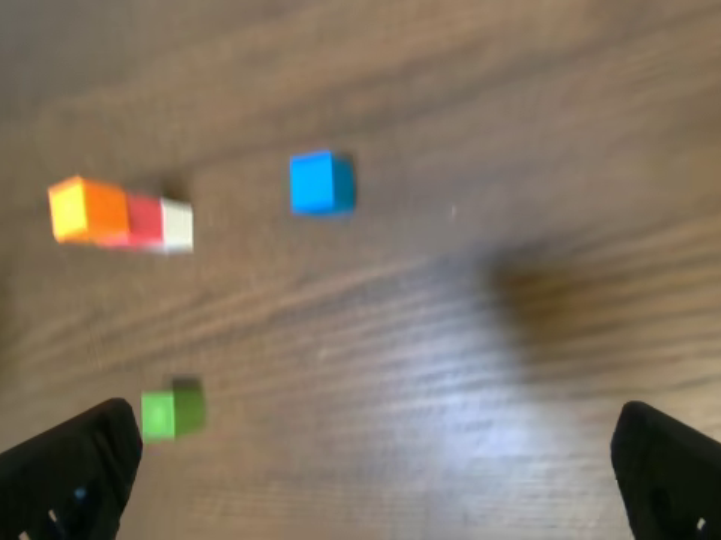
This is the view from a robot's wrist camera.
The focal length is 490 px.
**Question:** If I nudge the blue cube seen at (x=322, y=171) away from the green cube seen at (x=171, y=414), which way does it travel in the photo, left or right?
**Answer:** right

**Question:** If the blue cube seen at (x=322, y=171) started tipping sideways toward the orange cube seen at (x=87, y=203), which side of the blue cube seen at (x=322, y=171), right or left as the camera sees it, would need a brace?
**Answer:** left

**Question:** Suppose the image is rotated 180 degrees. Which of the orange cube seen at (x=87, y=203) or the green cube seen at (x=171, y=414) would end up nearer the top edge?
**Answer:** the green cube

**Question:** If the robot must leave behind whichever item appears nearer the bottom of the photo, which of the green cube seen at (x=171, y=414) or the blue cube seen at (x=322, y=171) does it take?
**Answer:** the blue cube

